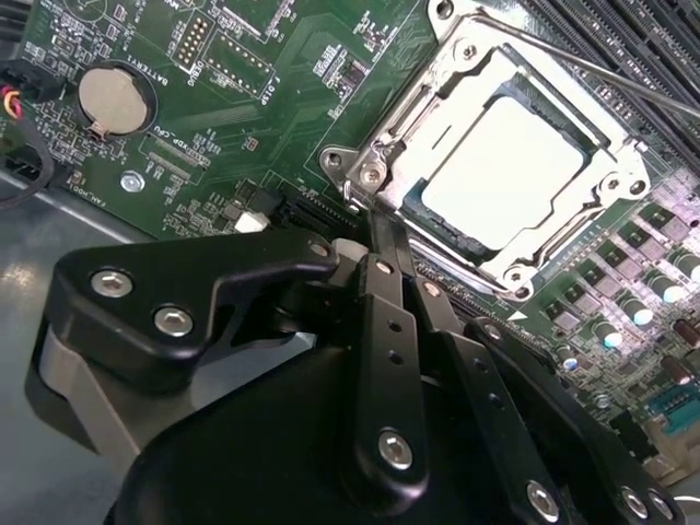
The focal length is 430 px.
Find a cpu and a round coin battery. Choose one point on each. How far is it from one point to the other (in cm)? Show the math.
Cpu: at (499, 175), depth ≈ 14.5 cm
Round coin battery: at (113, 98), depth ≈ 13.2 cm
Difference across the image ≈ 12.5 cm
Depth difference = 14.5 - 13.2 = 1.3 cm
Total distance = √(difference across the image² + depth difference²) = √(12.5² + 1.3²) = 12.6 cm
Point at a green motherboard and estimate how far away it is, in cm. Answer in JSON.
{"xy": [253, 88], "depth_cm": 13.8}
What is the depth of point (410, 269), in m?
0.130
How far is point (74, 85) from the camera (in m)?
0.136
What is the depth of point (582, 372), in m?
0.206
